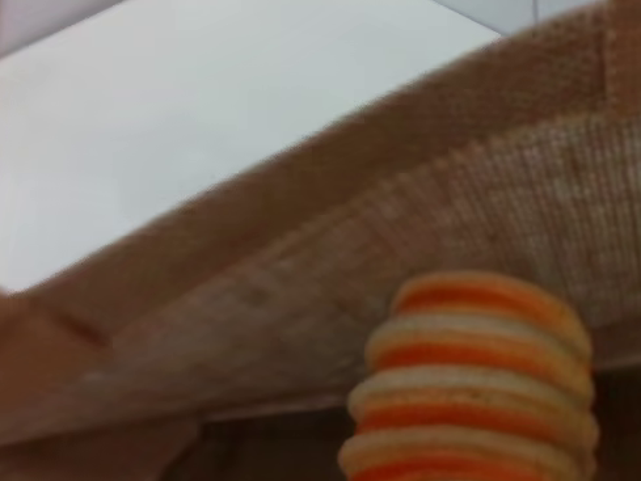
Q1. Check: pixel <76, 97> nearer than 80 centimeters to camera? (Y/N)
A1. Y.

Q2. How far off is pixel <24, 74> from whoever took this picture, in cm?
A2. 64.2 centimeters.

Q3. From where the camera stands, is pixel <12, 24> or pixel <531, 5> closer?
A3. Pixel <531, 5>.

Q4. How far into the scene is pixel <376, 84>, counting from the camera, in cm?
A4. 52.3 centimeters.

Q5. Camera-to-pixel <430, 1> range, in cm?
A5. 58.5 centimeters.

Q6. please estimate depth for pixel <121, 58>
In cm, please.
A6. 62.6 centimeters.

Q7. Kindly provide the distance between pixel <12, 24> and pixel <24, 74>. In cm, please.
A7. 8.0 centimeters.

